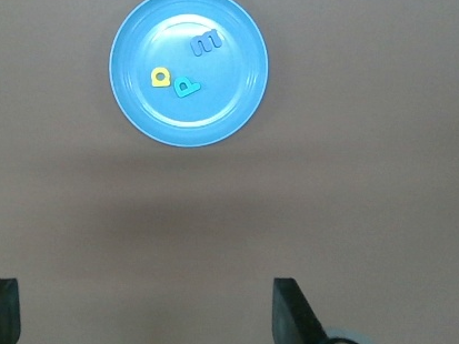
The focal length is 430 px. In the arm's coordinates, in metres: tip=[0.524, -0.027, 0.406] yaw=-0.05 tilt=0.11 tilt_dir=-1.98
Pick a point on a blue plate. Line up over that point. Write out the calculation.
Blue plate: at (149, 104)
Where the gripper would land: (179, 113)
Error right in the picture ~ -0.038 m
Error up in the picture ~ 0.012 m
Picture right, in the arm's axes = (cos(yaw), sin(yaw)) = (cos(-0.05), sin(-0.05)) = (0.999, -0.050)
Picture up, in the arm's axes = (-sin(yaw), cos(yaw)) = (0.050, 0.999)
Move = error right * picture right + error up * picture up = -0.038 * (0.999, -0.050) + 0.012 * (0.050, 0.999) = (-0.037, 0.014) m
Target = tip + move = (0.524, -0.027) + (-0.037, 0.014) = (0.487, -0.013) m
Distance to move = sqrt((-0.037)**2 + 0.014**2) = 0.040 m
Already lined up (within 0.02 m)? 0.040 >= 0.02, so no
